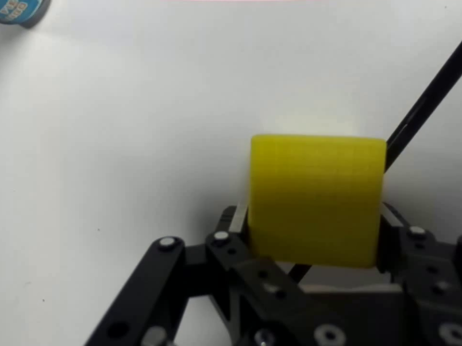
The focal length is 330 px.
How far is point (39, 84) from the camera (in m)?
0.222
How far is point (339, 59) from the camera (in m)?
0.161
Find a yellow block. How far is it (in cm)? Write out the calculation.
Position in the image: (315, 172)
Edges: (249, 195), (379, 203)
Span in pixels = sqrt((379 - 249)**2 + (203 - 195)**2) = 130 px
Real span ~ 5.2 cm
Depth = focal length * real span / span in pixels = 330 * 5.2 / 130 = 13.2 cm
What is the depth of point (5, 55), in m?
0.226
